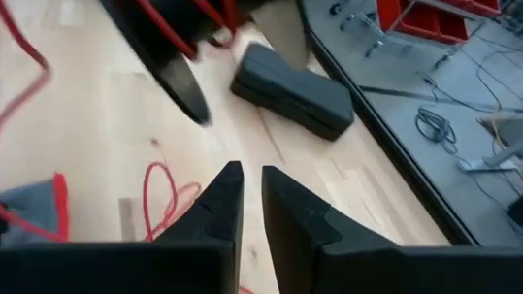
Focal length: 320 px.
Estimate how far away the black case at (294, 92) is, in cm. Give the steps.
True size ~ 15.4 cm
Opposite edges: (239, 65), (352, 121)
Size in pixels = sqrt((352 - 239)**2 + (121 - 65)**2) = 126 px
Distance = focal length * true size / size in pixels = 320 * 15.4 / 126 = 39.1 cm
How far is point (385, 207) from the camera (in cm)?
35.8
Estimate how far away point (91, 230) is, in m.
0.22
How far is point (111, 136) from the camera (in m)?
0.28
